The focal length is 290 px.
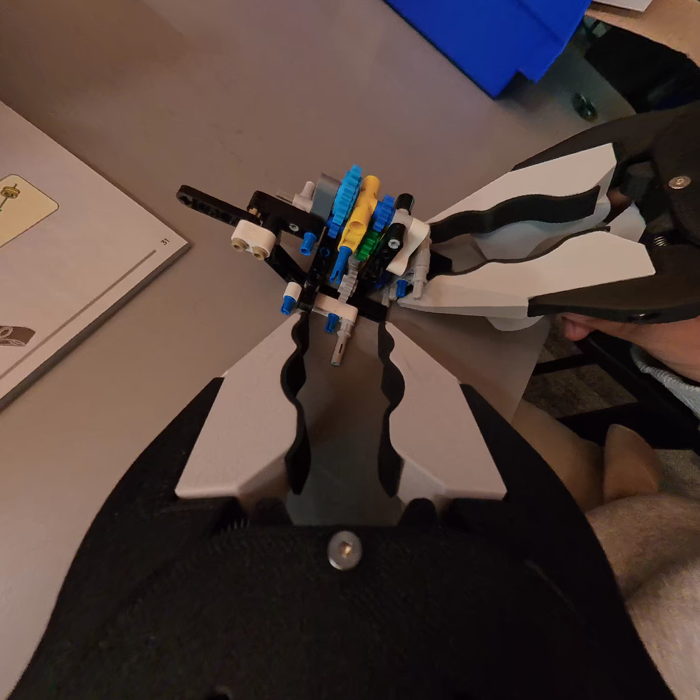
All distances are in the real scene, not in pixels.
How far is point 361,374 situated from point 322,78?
0.664 feet

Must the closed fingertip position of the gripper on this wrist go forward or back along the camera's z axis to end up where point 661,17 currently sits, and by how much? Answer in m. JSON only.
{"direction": "forward", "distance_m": 0.072}

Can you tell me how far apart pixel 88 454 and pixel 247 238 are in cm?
10.3

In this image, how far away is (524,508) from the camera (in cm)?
6.0

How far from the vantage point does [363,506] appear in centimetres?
13.9

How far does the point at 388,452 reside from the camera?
2.95 inches

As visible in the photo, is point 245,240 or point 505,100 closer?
point 245,240

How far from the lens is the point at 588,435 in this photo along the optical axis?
339 mm

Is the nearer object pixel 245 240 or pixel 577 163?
pixel 245 240

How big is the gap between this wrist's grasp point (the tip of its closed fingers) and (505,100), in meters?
0.27

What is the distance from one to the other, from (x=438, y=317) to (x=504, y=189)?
7.3cm

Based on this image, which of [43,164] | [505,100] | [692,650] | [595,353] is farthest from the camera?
[505,100]

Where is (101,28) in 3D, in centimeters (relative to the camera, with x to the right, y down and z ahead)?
(-13.4, -17.3, 15.9)

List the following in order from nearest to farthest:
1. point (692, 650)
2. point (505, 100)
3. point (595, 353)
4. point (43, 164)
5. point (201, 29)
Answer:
point (692, 650) < point (43, 164) < point (201, 29) < point (595, 353) < point (505, 100)

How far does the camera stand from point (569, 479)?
21.7 cm

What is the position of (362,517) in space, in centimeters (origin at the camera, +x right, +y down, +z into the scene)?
(0.6, 7.9, 13.8)

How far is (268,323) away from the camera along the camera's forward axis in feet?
0.48

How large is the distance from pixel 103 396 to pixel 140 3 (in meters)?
0.23

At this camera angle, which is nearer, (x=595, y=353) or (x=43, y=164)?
(x=43, y=164)

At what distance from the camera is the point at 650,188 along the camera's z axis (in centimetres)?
12.1

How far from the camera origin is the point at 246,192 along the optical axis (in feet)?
0.53

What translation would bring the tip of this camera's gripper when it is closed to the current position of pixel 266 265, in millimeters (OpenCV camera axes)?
(-44, -30, 2)

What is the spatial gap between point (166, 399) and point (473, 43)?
1.078 feet

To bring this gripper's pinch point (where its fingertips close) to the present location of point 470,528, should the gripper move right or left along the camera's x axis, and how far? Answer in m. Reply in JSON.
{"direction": "right", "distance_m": 0.024}

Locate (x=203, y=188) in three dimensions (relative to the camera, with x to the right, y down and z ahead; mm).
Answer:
(-77, -85, 155)

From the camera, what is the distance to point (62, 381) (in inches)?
4.61

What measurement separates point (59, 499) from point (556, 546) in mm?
156
